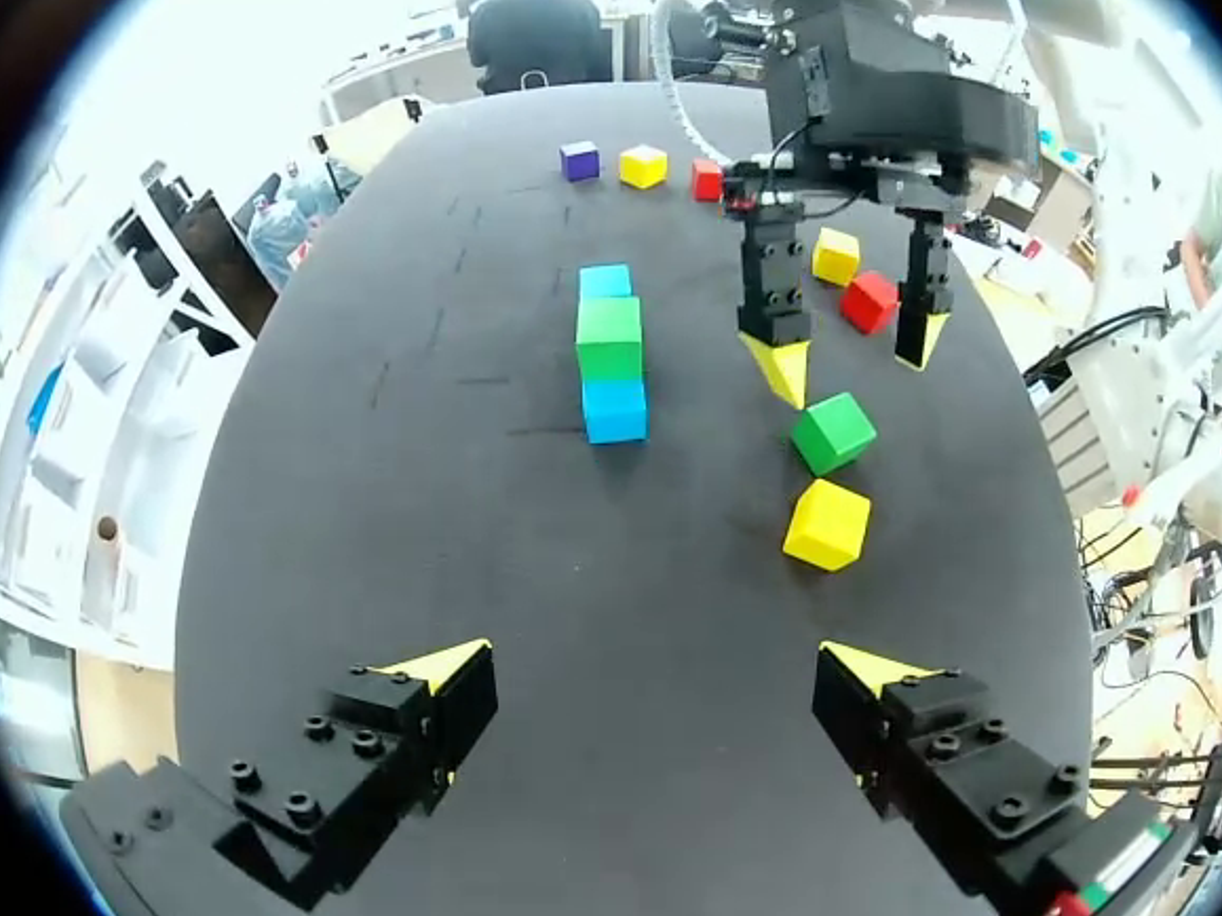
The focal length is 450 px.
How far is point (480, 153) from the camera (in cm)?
38.4
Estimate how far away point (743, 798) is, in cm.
16.7
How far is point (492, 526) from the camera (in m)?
0.216
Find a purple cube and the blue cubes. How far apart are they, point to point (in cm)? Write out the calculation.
Purple cube: at (581, 159), depth ≈ 32.4 cm
Blue cubes: at (615, 412), depth ≈ 21.3 cm
Difference across the image ≈ 26.9 cm
Depth difference = 32.4 − 21.3 = 11.1 cm
Total distance = √(difference across the image² + depth difference²) = √(26.9² + 11.1²) = 29.1 cm
